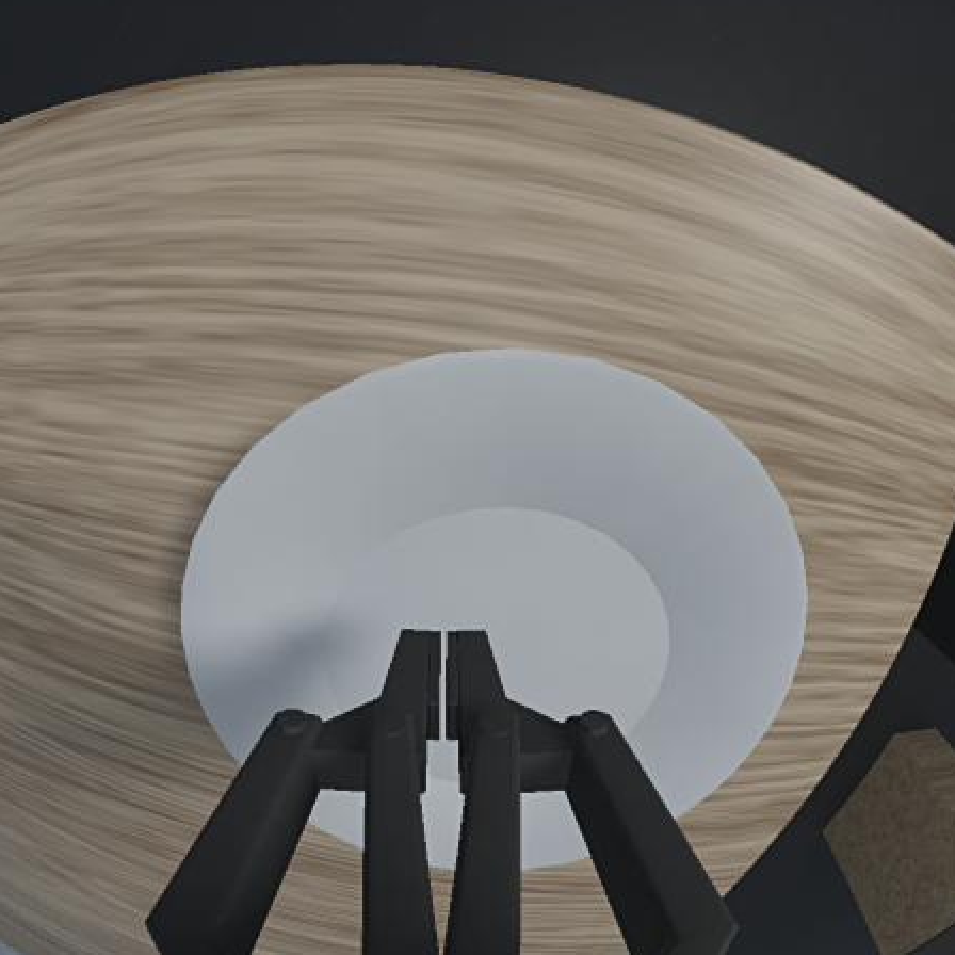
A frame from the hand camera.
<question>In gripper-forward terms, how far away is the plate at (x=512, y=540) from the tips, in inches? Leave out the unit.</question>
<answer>1.2</answer>
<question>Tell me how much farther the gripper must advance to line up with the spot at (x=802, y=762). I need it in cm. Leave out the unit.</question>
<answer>3.2</answer>
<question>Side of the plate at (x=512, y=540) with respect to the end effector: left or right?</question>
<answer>right</answer>
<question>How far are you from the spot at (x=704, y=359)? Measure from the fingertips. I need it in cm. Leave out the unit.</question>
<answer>9.3</answer>
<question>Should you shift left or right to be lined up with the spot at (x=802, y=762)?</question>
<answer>right</answer>
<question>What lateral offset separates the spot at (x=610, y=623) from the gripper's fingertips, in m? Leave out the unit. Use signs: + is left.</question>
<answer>-0.046</answer>
